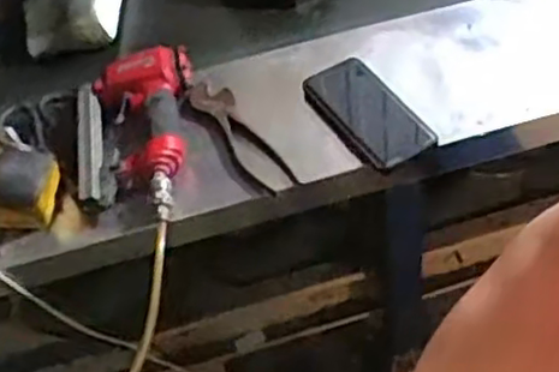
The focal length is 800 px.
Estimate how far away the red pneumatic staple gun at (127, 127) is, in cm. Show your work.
Opposite edges: (161, 44), (161, 210)
Real size parallel to the image plane ≈ 19.1 cm
Size in the image = 210 - 44 = 166 px
Depth = focal length * real size / size in the image = 800 * 19.1 / 166 = 92.0 cm
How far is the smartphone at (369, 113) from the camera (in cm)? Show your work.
Opposite edges: (321, 70), (411, 159)
Real size parallel to the image plane ≈ 15.3 cm
Size in the image = sqrt((411 - 321)^2 + (159 - 70)^2) = 127 px
Depth = focal length * real size / size in the image = 800 * 15.3 / 127 = 96.4 cm
